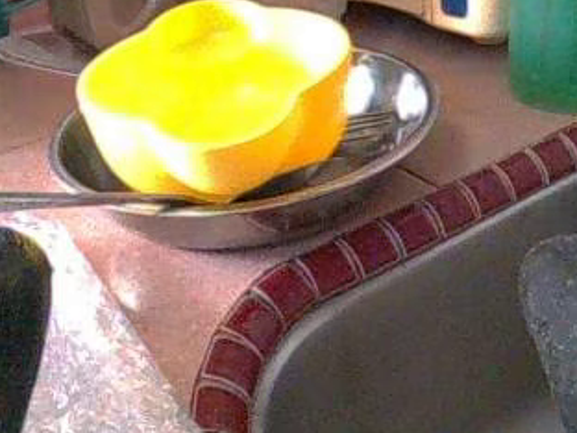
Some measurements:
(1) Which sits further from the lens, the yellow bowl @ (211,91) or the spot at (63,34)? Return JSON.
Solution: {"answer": "spot at (63,34)"}
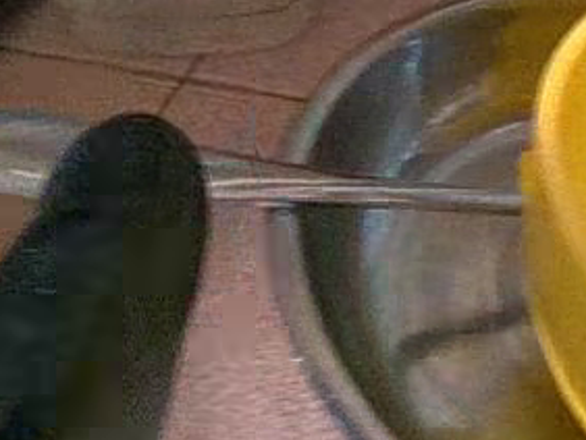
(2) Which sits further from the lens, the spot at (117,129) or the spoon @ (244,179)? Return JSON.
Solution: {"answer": "spoon @ (244,179)"}
